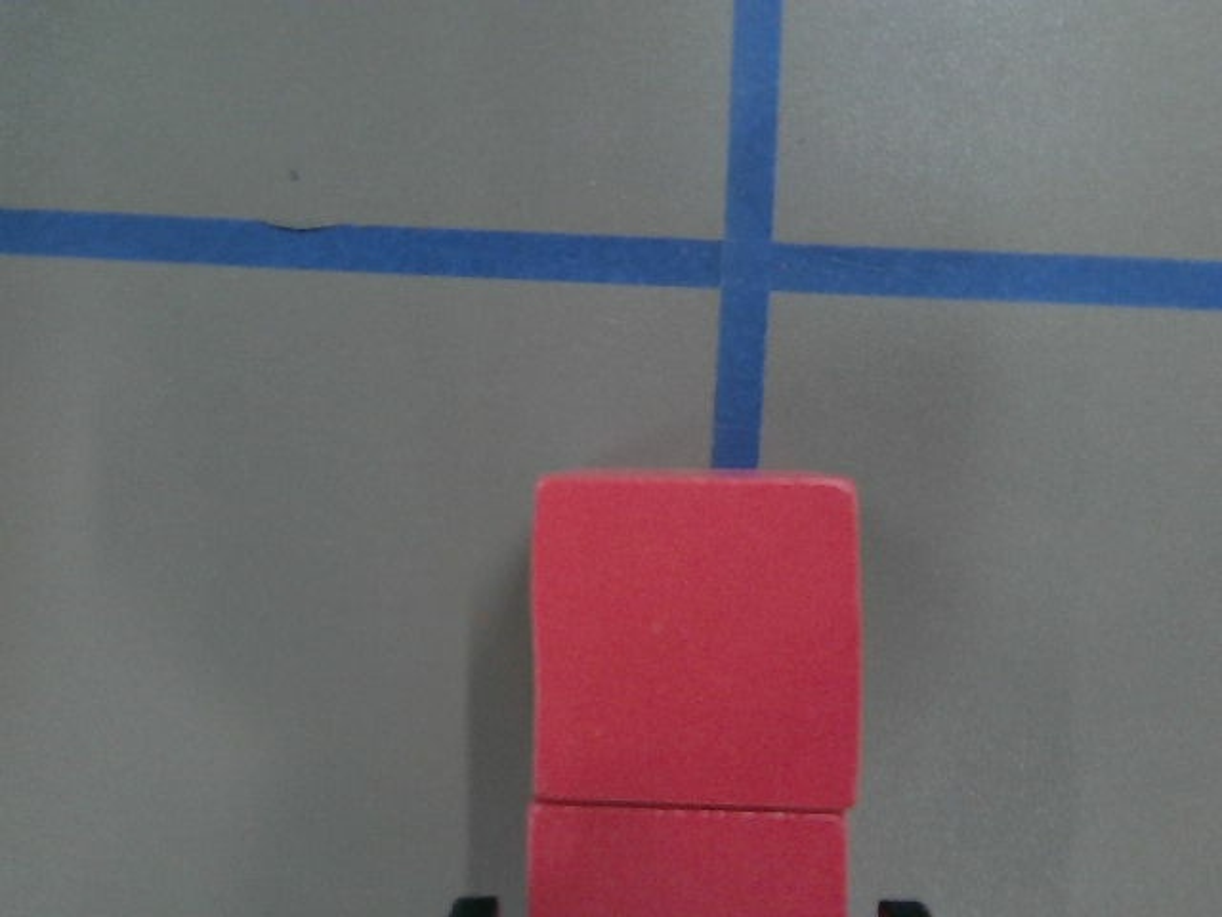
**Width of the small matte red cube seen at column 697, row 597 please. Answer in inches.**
About 2.0 in

